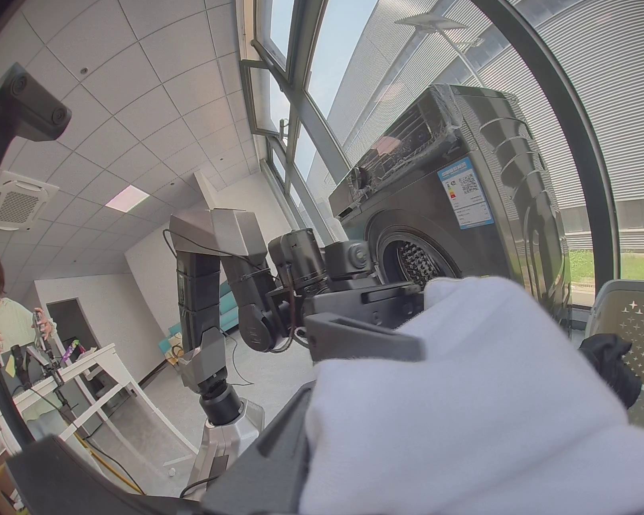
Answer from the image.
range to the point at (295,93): 165.7cm
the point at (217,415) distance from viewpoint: 34.0cm
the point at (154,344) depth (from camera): 409.0cm
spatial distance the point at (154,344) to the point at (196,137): 477.3cm
